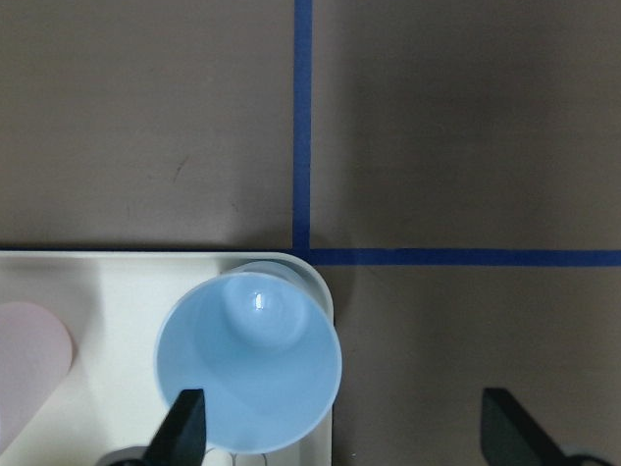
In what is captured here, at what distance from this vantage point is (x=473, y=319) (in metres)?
0.273

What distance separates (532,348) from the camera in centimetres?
27.6

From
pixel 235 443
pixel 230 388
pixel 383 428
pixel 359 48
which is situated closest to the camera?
pixel 235 443

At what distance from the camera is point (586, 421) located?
0.282m

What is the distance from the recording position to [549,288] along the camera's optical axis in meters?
0.271

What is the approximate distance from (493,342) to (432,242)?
7.3 cm

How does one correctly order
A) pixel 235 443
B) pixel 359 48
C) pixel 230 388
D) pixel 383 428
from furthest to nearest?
pixel 383 428 > pixel 359 48 > pixel 230 388 > pixel 235 443

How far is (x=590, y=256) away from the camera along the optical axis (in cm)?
26.9

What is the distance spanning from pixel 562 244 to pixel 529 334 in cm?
5.7

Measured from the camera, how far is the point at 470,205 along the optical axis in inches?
10.42

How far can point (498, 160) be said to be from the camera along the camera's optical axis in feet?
0.858

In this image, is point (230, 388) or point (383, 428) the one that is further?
point (383, 428)

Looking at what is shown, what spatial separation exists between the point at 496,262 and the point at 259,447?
0.169 m

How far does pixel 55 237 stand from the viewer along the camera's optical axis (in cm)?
26.4

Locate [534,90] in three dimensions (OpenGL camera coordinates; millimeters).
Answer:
(126, 80, -257)

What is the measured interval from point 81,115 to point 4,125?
4.4 centimetres

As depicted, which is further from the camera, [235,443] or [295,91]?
[295,91]

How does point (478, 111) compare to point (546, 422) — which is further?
point (546, 422)

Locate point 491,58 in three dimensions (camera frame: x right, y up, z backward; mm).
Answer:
(101, 98, -254)

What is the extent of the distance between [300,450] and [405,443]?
65 millimetres

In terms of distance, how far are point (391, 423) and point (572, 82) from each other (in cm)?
22.7

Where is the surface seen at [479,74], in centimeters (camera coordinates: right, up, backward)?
(9.5, 8.9, -25.5)

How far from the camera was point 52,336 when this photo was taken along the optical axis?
24.9 centimetres
